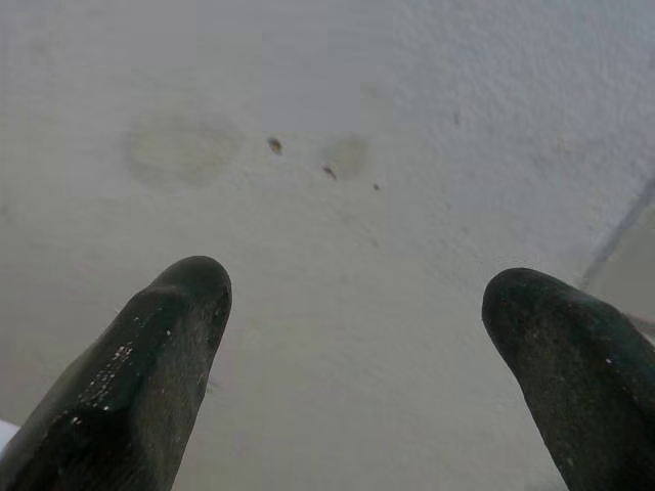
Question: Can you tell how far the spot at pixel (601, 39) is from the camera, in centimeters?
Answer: Around 18.8 cm.

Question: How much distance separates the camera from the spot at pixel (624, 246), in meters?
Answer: It's 0.214 m away.

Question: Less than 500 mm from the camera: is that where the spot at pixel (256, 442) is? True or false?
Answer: True.

